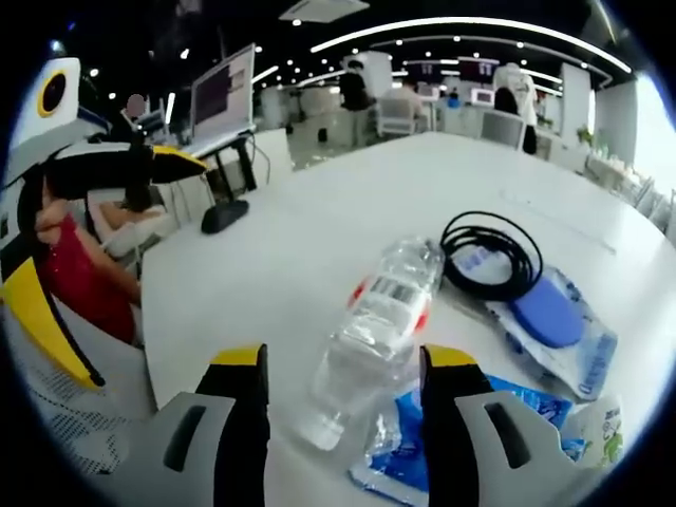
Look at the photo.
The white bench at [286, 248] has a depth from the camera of 11 inches.
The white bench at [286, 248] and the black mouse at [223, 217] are 6 inches apart.
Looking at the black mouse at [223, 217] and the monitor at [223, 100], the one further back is the monitor.
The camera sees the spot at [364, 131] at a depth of 124 inches.
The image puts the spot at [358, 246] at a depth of 10 inches.
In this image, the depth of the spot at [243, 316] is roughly 8 inches.
